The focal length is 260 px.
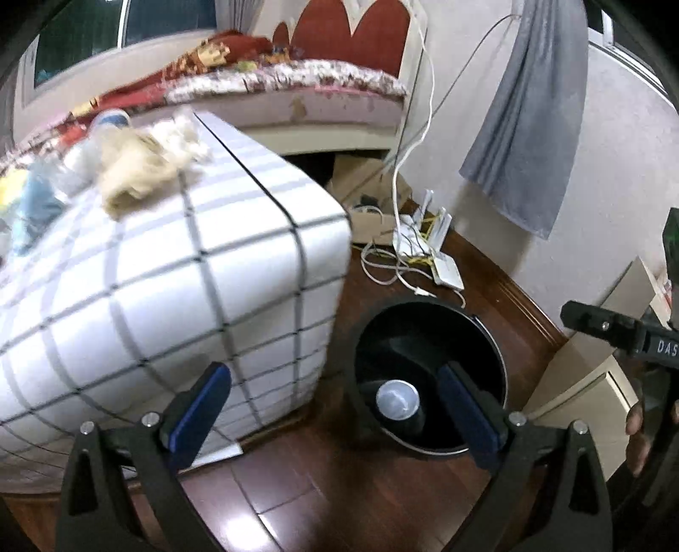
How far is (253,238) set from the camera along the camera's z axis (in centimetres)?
11.6

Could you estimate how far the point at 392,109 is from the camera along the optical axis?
29.48 inches

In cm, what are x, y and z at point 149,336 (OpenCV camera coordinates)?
(-8.3, 2.1, 9.5)

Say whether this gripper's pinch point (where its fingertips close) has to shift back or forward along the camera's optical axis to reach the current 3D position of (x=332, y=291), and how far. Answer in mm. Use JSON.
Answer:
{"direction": "forward", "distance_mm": 31}

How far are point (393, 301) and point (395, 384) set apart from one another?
0.708 feet

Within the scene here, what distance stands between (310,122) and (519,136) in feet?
1.89

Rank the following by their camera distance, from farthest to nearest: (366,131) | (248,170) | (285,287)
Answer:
(366,131) > (248,170) > (285,287)

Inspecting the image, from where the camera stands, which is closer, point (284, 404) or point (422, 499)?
point (284, 404)

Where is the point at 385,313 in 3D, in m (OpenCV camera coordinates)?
(0.078, 0.034, 0.369)

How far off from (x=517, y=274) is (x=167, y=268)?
3.013ft

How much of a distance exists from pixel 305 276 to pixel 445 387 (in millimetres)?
87

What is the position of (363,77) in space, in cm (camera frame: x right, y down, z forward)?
(10.1, -68.0, 62.1)

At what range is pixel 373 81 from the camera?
25.14 inches

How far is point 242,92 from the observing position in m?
0.47

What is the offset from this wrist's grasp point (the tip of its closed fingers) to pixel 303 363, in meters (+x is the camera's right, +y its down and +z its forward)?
(-0.024, 0.027, 0.081)

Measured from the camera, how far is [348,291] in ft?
2.32

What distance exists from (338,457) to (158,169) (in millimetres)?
500

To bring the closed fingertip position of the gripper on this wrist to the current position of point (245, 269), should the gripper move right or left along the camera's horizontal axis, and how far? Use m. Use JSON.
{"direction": "left", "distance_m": 0.039}

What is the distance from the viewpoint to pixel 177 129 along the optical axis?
15.7cm

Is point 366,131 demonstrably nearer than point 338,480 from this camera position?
No

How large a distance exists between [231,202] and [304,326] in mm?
91

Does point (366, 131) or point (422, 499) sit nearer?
point (422, 499)

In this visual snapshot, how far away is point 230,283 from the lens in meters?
0.11

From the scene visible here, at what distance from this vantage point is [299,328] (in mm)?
169

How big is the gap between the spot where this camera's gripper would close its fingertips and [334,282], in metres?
0.05

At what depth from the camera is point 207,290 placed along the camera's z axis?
0.348ft

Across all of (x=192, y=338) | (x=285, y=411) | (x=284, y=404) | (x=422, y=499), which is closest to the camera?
(x=192, y=338)
